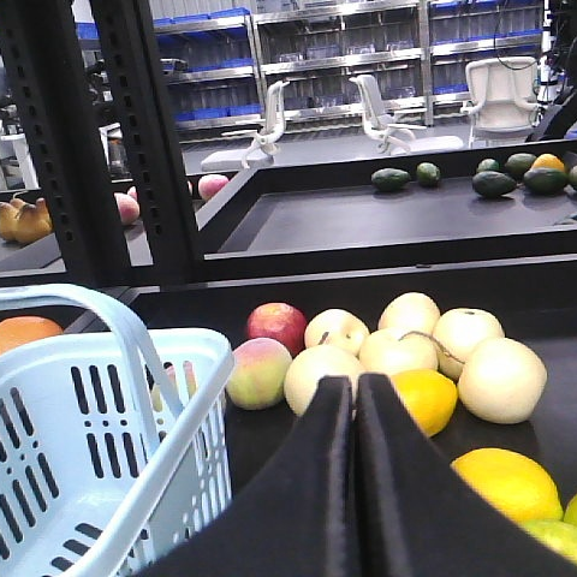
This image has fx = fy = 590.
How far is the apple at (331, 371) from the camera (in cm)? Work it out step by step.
Actual span ≈ 8.0 cm
Endpoints: (283, 389), (359, 362)
Span in the image = √((359 − 283)² + (389 − 362)²) = 81 px
Depth = focal length × actual span / span in the image = 590 × 8.0 / 81 = 58.3 cm
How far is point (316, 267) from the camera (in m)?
0.912
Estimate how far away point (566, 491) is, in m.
0.487
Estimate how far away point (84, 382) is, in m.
0.506
